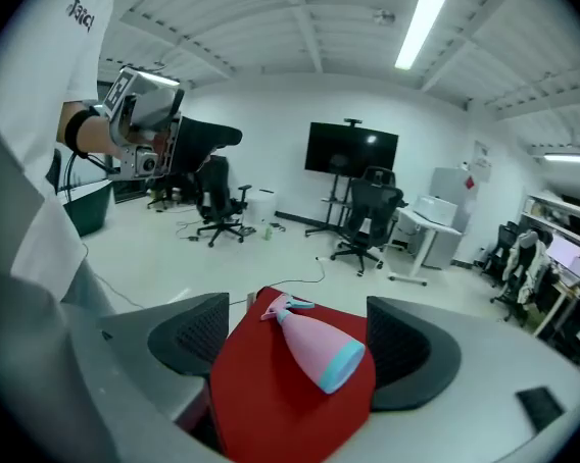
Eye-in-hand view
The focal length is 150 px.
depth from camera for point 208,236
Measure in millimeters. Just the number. 1933
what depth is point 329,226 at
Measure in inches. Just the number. 97.2
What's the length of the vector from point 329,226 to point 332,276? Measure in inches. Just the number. 43.7
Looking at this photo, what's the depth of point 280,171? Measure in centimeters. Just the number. 244.8
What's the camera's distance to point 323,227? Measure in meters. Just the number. 2.427
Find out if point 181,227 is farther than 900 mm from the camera yes
